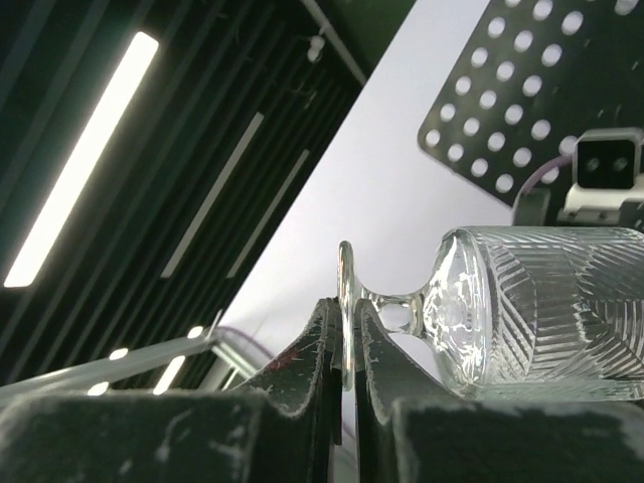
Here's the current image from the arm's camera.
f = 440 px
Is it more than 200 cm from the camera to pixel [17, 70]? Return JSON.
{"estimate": false}
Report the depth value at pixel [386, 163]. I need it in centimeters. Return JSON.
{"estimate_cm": 91}
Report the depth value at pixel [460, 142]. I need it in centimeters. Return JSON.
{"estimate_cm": 63}
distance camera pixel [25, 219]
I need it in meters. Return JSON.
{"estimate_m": 1.76}
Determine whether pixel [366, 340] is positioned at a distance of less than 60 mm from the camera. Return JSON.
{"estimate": false}
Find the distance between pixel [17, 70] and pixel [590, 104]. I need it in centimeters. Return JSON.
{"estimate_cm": 161}
